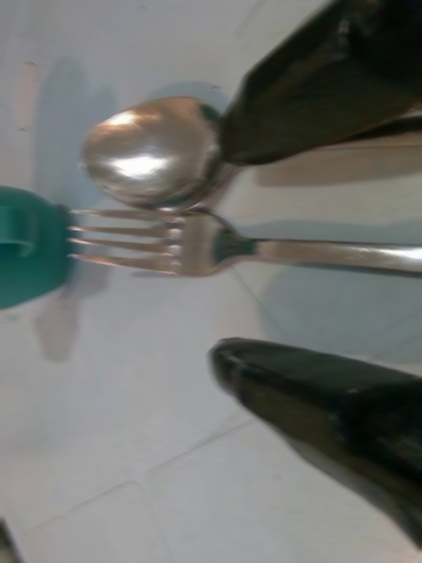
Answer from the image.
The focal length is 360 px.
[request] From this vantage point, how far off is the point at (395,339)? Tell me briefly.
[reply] I'd estimate 9.1 cm.
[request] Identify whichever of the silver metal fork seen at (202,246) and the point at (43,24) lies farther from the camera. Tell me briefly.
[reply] The point at (43,24) is further away.
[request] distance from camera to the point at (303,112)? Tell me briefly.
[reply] I'd estimate 7.3 cm.
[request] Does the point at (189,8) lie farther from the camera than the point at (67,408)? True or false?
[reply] False.
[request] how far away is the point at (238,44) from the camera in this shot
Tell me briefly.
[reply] Its depth is about 11.8 cm.
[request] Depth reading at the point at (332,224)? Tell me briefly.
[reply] Roughly 10.0 cm from the viewpoint.
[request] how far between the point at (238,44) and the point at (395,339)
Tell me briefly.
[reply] roughly 10.5 cm
